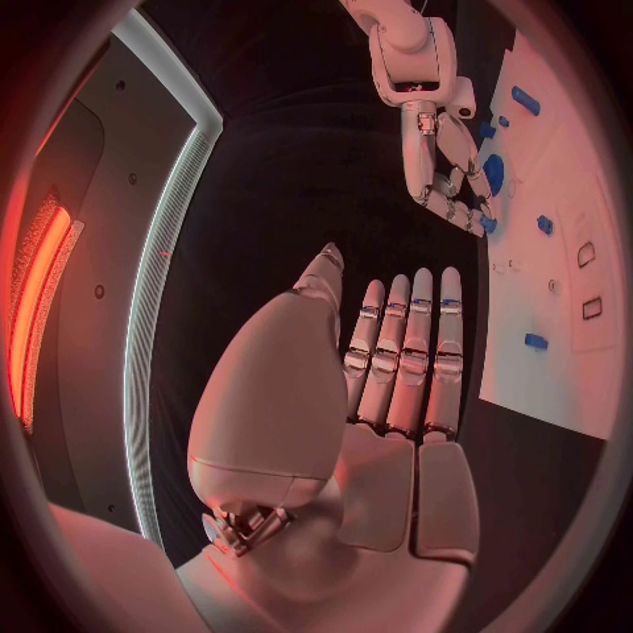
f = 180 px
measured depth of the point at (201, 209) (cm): 97.1
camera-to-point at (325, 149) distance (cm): 72.5
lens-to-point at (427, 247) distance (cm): 51.4
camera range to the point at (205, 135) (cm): 107.8
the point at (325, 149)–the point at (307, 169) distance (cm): 12.7
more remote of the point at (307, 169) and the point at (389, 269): point at (307, 169)
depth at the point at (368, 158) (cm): 64.4
